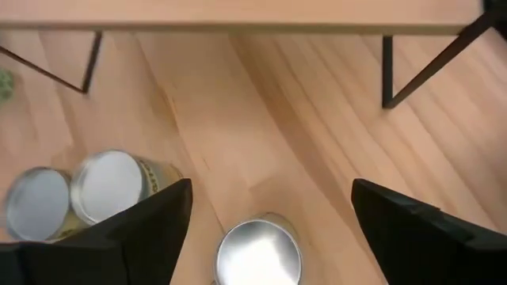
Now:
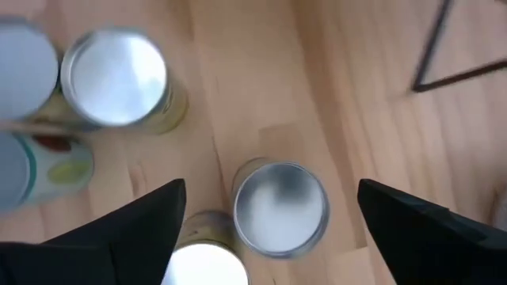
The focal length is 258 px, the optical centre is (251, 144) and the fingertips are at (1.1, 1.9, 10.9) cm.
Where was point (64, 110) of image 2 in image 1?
[81, 223]
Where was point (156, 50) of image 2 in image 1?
[129, 156]
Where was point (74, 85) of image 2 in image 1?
[84, 203]
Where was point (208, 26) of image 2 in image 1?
[188, 115]
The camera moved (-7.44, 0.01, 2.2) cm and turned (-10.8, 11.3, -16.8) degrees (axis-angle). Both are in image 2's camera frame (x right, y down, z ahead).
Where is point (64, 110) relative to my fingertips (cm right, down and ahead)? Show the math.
In image 1: (81, 223)
Lens distortion: small
Without the rotation = (81, 223) rotated by (10.8, -11.3, 16.8) degrees = (-10, 114)
Disparity in x = -10 - 64 = -74 px
Pixels from centre = -10 - 251 = -261 px
Depth = (focal length * move right - pixels from centre * move ahead) / disparity = (258 * (-7.44) - (-261) * 2.2) / (-74) = (-1919.52 - (-574.2)) / (-74) = -1345.32 / (-74) = 18.2 cm
Right of the camera ~ -13.4 cm
Down from the camera ~ -2.4 cm
Offset = (right, down, depth) - fingertips = (-13.4, -2.4, 18.2) - (1.1, 1.9, 10.9) = (-14.5, -4.3, 7.3) cm
Between the fingers? no
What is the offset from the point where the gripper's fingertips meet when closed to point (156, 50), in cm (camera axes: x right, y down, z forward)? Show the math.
In image 1: (129, 156)
Lens distortion: small
Without the rotation = (129, 156) rotated by (10.8, -11.3, 16.8) degrees = (66, 56)
Disparity in x = 66 - 156 = -90 px
Pixels from centre = 66 - 251 = -185 px
Depth = (focal length * move right - pixels from centre * move ahead) / disparity = (258 * (-7.44) - (-185) * 2.2) / (-90) = (-1919.52 - (-407)) / (-90) = -1512.52 / (-90) = 16.8 cm
Right of the camera = (x - centre x) * depth / focal length = (156 - 251) * 16.8 / 258 = -6.2 cm
Down from the camera = (y - centre y) * depth / focal length = (50 - 144) * 16.8 / 258 = -6.1 cm
Offset = (right, down, depth) - fingertips = (-6.2, -6.1, 16.8) - (1.1, 1.9, 10.9) = (-7.3, -8.0, 5.9) cm
Between the fingers? no
